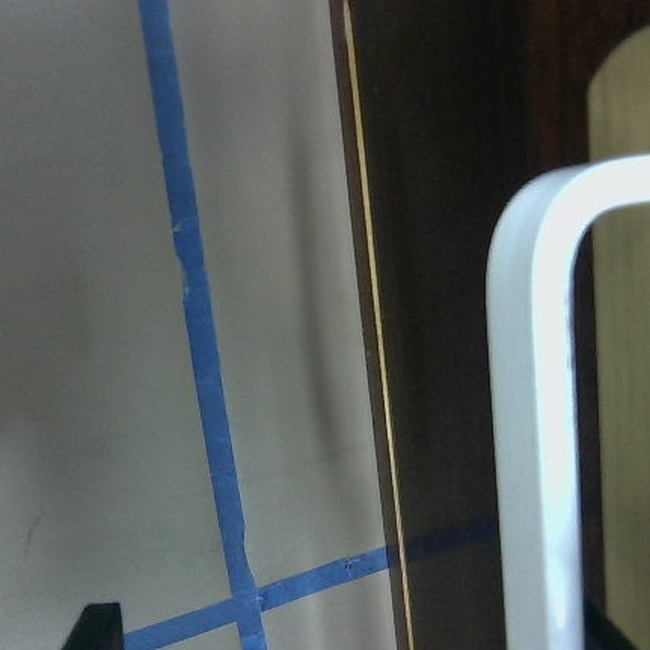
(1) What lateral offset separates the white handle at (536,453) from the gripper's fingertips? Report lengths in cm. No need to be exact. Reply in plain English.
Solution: Best guess: 3 cm to the right.
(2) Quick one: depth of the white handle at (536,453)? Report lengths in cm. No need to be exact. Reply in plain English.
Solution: I'd say 13 cm.
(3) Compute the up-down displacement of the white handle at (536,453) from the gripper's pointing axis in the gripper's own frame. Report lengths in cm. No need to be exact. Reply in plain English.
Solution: A correction of 5 cm up.
